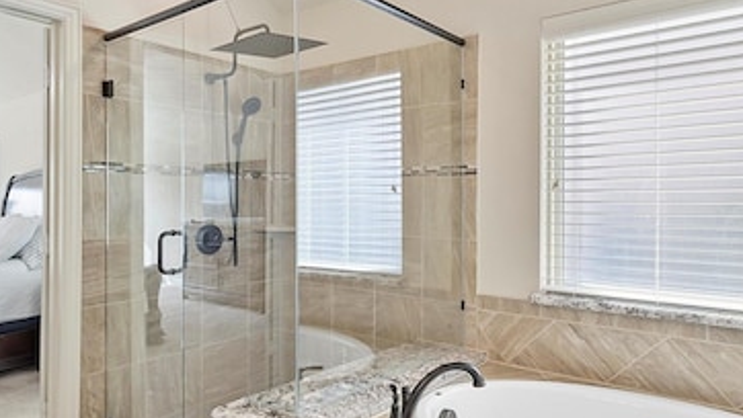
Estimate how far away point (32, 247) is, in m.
4.391
